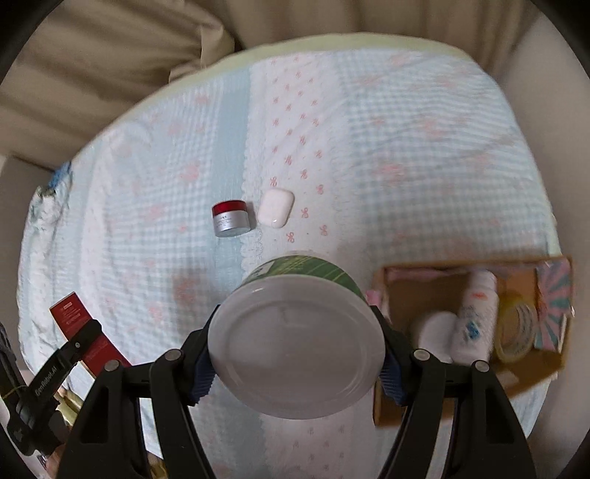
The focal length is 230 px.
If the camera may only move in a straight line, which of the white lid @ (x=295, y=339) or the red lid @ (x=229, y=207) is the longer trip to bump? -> The red lid.
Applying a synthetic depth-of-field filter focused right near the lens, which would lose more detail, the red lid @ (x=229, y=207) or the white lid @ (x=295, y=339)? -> The red lid.
